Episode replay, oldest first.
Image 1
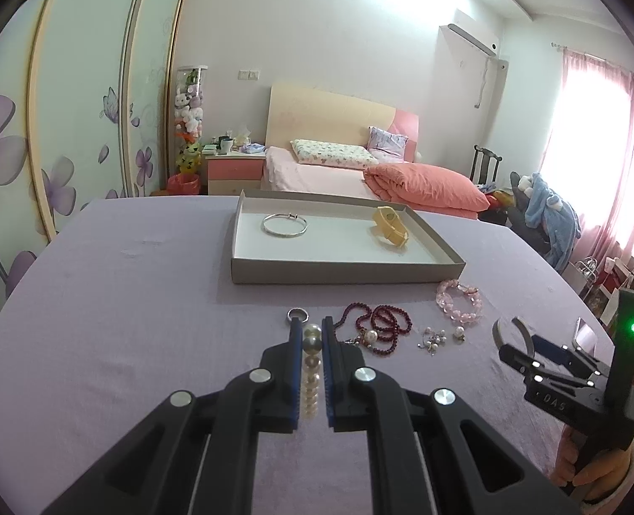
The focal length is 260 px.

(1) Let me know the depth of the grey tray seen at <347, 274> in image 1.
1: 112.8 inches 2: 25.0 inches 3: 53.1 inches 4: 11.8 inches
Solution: 4
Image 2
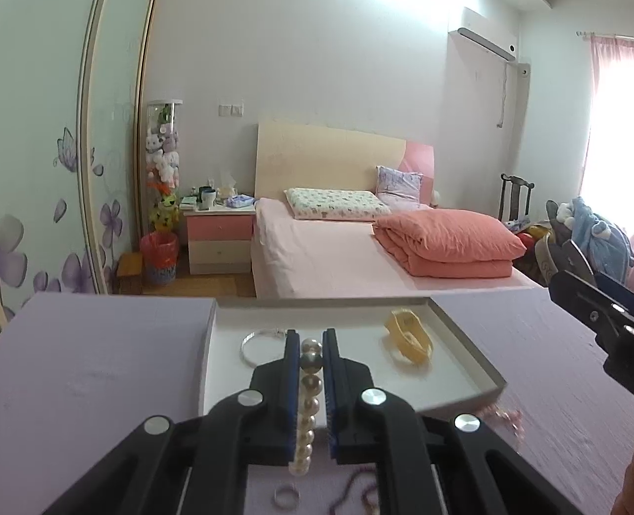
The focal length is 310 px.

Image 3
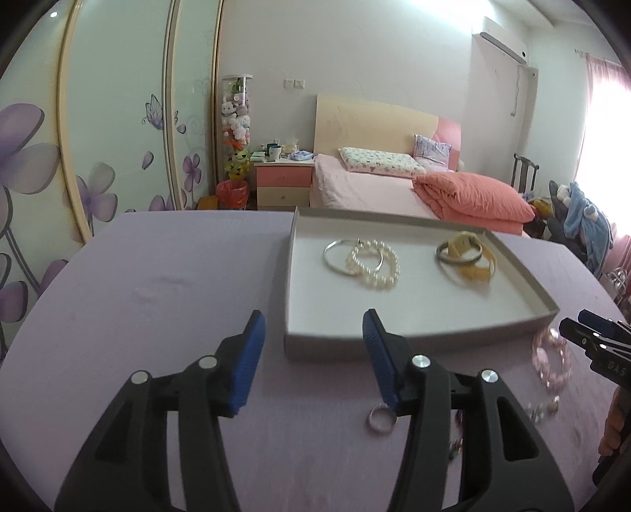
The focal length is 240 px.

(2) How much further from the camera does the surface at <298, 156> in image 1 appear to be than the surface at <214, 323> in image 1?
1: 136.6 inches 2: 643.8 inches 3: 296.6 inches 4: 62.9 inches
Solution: 4
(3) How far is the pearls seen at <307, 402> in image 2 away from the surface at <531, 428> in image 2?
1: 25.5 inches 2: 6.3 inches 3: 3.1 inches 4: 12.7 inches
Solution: 4
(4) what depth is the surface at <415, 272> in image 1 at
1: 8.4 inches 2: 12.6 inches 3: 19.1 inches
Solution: 2
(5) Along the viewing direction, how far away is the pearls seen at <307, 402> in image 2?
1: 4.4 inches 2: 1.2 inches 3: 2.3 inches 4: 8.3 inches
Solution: 1
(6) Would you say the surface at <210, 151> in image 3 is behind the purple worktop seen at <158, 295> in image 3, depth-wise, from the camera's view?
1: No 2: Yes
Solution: 2
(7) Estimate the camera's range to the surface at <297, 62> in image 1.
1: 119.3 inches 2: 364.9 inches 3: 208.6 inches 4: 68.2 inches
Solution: 4
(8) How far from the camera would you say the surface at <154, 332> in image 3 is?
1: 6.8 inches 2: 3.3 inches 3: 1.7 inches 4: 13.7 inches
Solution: 1
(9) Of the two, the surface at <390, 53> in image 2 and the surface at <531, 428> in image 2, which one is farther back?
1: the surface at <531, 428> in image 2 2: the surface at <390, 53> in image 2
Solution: 2
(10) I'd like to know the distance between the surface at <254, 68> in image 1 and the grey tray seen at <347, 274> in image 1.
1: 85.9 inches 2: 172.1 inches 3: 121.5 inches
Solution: 1
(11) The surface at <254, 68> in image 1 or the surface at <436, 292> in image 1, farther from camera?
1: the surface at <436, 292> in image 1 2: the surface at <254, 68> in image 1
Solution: 2
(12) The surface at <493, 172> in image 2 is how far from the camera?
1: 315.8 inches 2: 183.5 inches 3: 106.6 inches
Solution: 3
